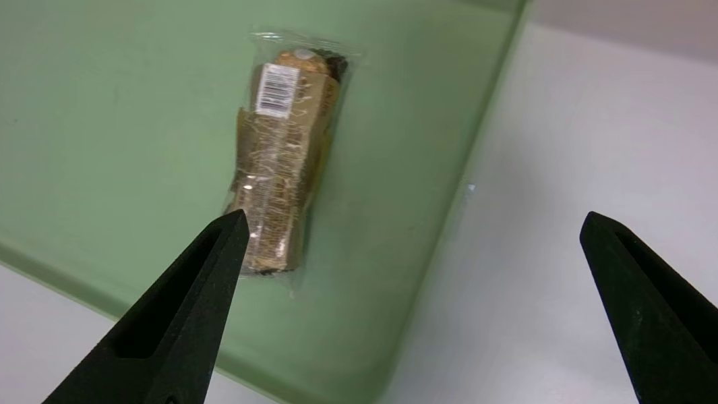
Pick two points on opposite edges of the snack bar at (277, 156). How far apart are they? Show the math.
Physical size ~ 4.3 cm
Opposite edges: (236, 148), (323, 165)
Size in pixels = sqrt((323 - 236)**2 + (165 - 148)**2) = 89 px
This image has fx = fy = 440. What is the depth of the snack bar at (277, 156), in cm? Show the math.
Depth = focal length * physical size / size in pixels = 440 * 4.3 / 89 = 21.3 cm
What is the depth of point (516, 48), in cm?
22.0
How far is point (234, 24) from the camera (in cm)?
25.3
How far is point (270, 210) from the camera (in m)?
0.213
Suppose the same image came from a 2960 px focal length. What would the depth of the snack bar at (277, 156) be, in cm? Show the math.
Depth = focal length * physical size / size in pixels = 2960 * 4.3 / 89 = 143.0 cm
